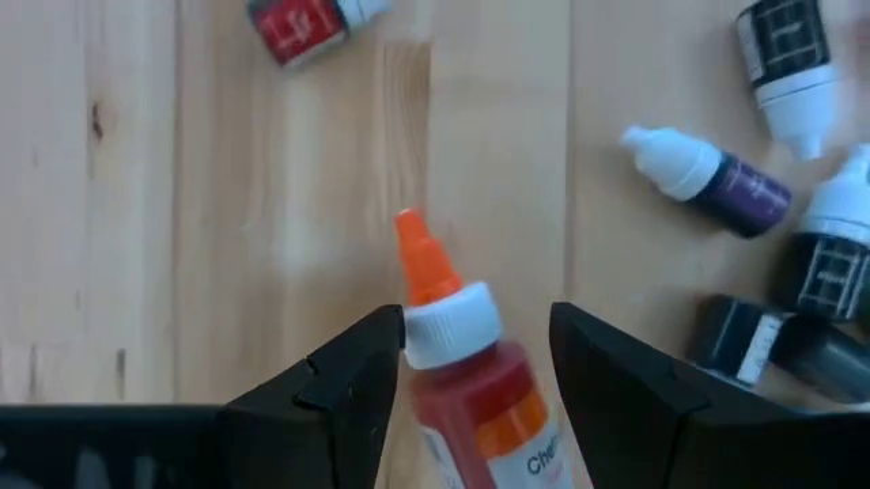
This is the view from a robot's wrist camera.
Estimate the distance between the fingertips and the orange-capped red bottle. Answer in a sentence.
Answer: The orange-capped red bottle is 12 mm away.
